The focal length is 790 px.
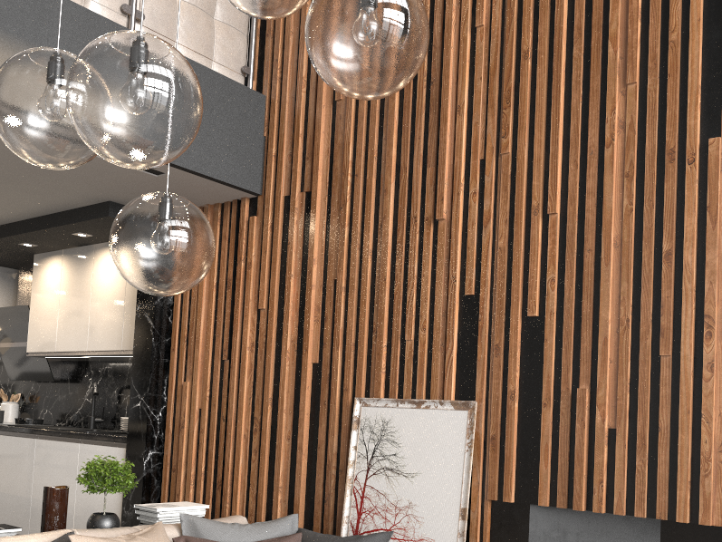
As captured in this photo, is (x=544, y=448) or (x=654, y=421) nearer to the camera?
(x=654, y=421)

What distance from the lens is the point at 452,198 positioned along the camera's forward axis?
13.0ft

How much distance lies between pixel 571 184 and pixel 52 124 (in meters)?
2.50

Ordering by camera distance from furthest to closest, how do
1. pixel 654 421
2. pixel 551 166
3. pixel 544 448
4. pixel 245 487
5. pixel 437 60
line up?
1. pixel 245 487
2. pixel 437 60
3. pixel 551 166
4. pixel 544 448
5. pixel 654 421

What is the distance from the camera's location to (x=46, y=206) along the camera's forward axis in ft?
17.7

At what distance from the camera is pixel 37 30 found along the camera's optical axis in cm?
381

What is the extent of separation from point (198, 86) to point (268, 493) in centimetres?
332

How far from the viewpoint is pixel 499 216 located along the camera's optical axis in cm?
376

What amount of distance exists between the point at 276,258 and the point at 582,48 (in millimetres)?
1987

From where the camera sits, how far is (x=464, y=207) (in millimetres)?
3915

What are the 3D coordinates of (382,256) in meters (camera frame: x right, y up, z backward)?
(0.11, 0.07, -4.14)

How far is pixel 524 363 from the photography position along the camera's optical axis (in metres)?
3.55

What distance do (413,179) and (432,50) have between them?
66cm

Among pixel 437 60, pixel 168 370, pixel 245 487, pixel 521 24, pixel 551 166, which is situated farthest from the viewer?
pixel 168 370

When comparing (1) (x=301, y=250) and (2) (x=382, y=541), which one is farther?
(1) (x=301, y=250)

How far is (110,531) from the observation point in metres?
3.37

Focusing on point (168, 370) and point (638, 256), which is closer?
point (638, 256)

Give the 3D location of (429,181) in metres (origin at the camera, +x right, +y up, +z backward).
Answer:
(0.35, 0.44, -4.05)

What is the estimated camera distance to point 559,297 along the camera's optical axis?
3507 millimetres

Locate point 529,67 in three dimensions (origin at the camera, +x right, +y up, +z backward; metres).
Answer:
(0.78, 0.93, -3.81)

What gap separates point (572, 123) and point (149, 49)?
2572mm

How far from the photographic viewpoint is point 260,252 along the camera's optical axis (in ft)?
15.7

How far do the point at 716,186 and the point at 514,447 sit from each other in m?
1.36
